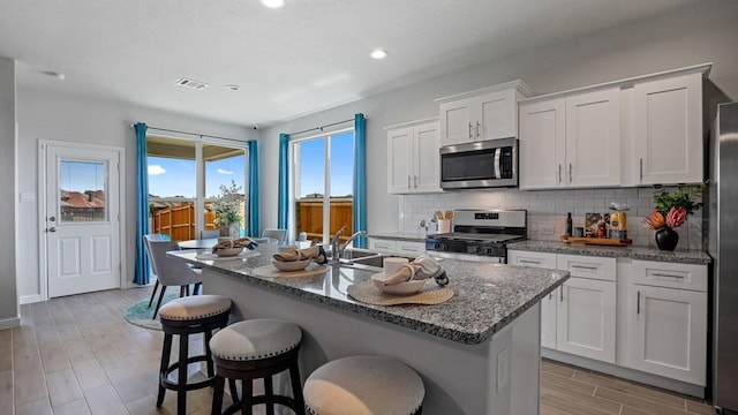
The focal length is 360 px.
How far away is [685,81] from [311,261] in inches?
113

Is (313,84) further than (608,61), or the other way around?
(313,84)

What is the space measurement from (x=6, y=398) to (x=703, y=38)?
5610 millimetres

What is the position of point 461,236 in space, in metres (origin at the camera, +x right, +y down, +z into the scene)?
(0.91, 0.29, 3.55)

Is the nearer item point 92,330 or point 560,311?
point 560,311

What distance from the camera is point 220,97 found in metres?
5.12

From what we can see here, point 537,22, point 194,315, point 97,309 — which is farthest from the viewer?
point 97,309

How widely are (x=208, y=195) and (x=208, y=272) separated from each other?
4.40m

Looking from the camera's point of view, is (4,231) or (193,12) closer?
(193,12)

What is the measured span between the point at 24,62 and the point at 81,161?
5.58 feet

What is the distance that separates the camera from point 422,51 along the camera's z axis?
11.9 ft

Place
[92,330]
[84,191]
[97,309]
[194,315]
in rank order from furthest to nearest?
[84,191], [97,309], [92,330], [194,315]

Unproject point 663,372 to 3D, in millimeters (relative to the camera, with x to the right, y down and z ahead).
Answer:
(1983, 1114, 2445)

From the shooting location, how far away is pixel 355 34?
3248 mm

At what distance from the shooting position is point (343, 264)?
2.05 metres

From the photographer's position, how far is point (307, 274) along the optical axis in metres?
1.75

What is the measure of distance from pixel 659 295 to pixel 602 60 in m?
2.06

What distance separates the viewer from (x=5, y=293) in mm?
3787

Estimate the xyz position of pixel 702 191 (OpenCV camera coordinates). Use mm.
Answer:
(2450, -114, 2666)

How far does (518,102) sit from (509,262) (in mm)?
1470

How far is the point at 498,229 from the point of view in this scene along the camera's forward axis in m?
3.76

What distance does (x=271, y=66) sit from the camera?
13.1 feet

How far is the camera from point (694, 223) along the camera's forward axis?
2.76m
